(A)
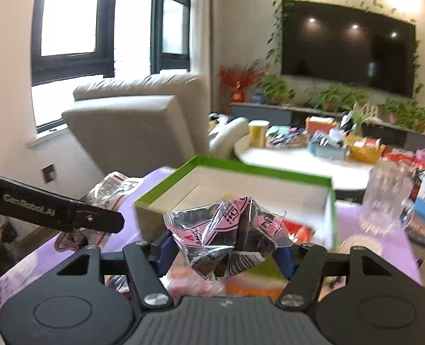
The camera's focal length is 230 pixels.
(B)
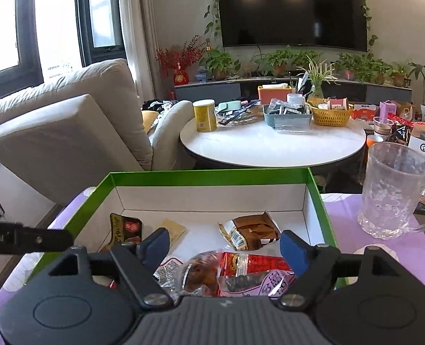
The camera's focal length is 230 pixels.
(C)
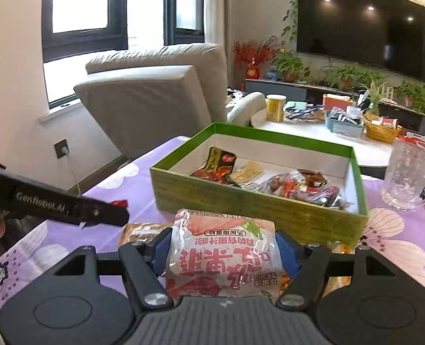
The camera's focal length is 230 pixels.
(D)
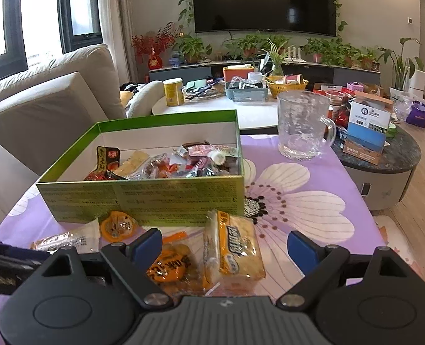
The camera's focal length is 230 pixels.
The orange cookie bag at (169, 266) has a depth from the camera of 0.19m.
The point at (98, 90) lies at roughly 0.63m from the camera.
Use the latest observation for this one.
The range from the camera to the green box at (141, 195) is 0.24m.
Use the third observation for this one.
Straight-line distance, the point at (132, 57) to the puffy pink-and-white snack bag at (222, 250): 0.77m.
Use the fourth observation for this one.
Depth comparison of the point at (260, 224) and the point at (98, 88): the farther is the point at (98, 88).
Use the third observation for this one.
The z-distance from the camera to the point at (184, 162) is 0.38m.
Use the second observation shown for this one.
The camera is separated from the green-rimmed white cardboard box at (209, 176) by 0.30m.
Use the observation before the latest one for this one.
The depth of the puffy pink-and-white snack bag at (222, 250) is 0.12m.
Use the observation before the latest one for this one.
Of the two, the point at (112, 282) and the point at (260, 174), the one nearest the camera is the point at (112, 282).
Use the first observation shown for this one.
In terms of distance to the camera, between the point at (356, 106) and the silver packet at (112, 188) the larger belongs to the point at (356, 106).
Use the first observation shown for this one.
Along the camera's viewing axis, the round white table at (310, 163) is 0.86m out.
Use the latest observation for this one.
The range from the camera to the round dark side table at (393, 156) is 0.67m.
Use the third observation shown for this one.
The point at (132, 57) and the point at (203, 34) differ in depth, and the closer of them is the point at (132, 57).
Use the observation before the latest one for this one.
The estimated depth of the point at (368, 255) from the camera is 0.07m.
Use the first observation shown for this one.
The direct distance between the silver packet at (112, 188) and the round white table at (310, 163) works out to 0.82m.
